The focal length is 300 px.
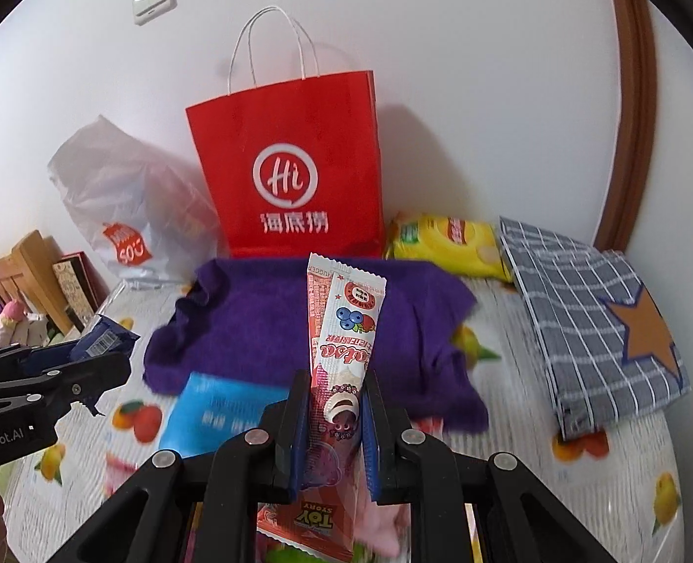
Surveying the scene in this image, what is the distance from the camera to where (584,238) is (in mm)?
469

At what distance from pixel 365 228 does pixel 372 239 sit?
18 millimetres

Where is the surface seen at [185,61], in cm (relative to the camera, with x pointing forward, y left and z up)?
(34.9, 25.9, 37.1)

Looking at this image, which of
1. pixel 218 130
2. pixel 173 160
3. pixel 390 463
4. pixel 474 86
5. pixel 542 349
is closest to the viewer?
pixel 390 463

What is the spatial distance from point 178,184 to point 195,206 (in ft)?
0.156

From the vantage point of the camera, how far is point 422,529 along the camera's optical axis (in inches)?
1.66

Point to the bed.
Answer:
(574, 464)

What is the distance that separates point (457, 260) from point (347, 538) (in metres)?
0.377

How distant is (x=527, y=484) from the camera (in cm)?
5.0

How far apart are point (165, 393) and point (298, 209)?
10.98 inches

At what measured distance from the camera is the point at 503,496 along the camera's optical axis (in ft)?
0.157

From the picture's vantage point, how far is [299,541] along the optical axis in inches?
2.87

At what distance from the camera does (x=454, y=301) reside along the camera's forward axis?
347mm

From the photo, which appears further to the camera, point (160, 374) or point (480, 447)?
point (160, 374)

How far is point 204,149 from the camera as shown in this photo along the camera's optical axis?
333 mm

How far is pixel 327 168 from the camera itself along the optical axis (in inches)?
13.27

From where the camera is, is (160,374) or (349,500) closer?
(349,500)

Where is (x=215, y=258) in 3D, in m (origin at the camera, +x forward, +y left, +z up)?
(0.454, 0.210, 0.039)
